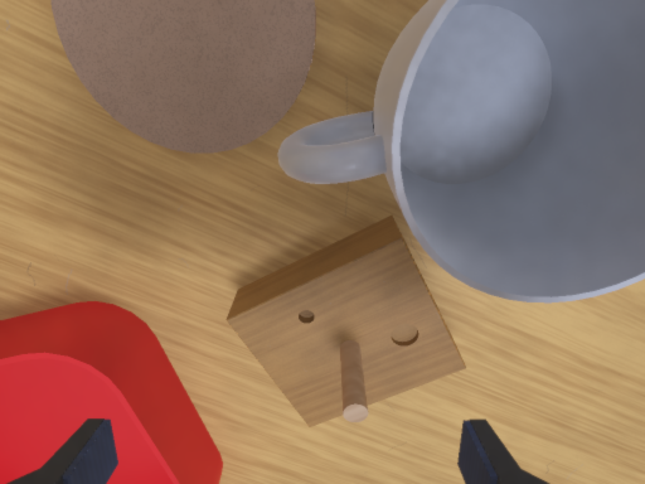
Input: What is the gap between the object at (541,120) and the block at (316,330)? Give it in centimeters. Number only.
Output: 1.8
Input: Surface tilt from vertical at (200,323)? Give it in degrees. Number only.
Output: 90
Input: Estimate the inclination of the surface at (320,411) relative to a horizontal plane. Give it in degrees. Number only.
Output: 0
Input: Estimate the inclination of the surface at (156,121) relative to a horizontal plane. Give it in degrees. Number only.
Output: 0
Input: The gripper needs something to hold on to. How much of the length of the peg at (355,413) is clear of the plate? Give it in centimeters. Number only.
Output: 3.8
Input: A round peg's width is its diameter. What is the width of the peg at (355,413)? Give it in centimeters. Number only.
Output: 1.0
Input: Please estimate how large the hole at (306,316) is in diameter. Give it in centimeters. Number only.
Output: 0.7
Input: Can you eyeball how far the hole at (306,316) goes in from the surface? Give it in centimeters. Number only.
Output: 0.5
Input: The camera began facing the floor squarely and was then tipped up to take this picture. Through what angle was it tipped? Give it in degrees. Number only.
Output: 25
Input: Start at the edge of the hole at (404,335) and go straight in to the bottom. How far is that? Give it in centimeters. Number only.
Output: 0.3
